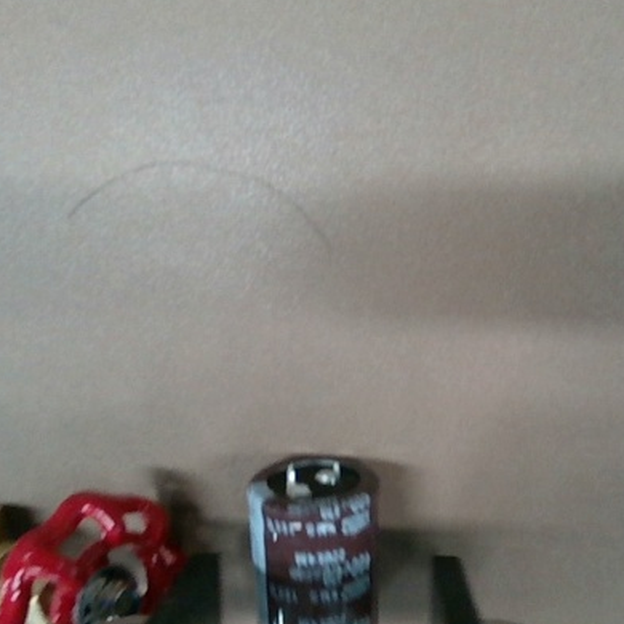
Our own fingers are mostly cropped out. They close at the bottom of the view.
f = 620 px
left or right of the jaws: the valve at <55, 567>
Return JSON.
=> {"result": "left"}
